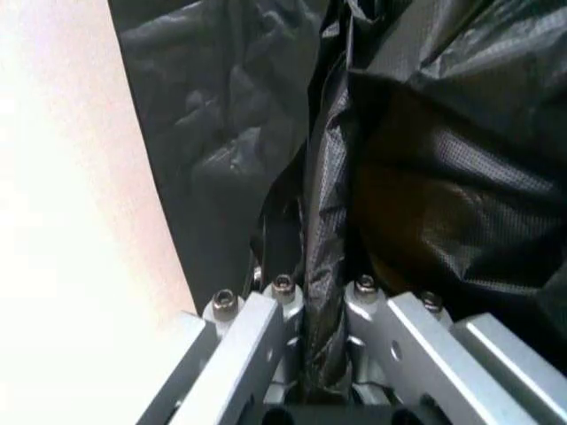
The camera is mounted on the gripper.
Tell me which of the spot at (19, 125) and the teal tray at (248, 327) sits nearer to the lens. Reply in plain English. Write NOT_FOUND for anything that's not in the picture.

NOT_FOUND

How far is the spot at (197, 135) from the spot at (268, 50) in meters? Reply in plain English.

As the crow flies, the spot at (197, 135) to the spot at (268, 50) is 0.096 m.

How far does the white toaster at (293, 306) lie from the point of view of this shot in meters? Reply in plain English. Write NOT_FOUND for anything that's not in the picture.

NOT_FOUND

